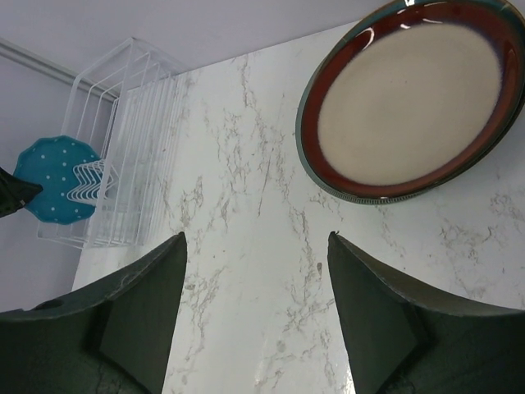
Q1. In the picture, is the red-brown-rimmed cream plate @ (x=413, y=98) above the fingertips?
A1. Yes

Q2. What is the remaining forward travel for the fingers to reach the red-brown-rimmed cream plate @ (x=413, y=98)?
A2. 190 millimetres

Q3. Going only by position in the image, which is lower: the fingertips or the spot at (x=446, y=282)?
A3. The spot at (x=446, y=282)

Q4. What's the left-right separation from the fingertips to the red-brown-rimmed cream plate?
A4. Right 150 millimetres

